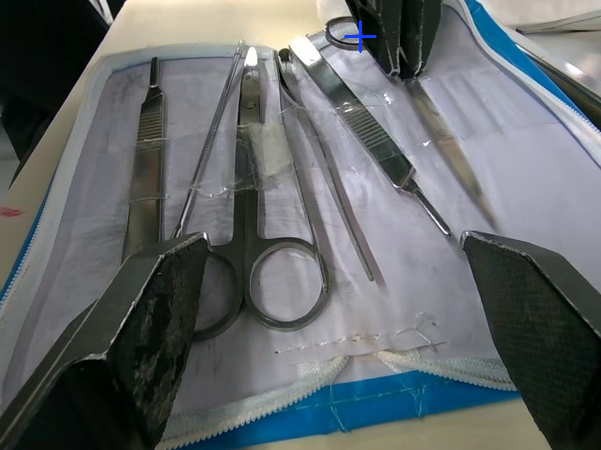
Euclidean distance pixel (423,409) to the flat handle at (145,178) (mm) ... 104
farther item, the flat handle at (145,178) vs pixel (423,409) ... flat handle at (145,178)
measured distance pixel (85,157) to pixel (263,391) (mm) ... 100
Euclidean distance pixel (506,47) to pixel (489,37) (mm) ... 10
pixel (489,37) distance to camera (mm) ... 159
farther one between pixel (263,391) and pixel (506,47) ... pixel (506,47)
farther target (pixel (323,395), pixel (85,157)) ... pixel (85,157)
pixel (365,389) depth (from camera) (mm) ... 83
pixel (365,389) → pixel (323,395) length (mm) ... 10
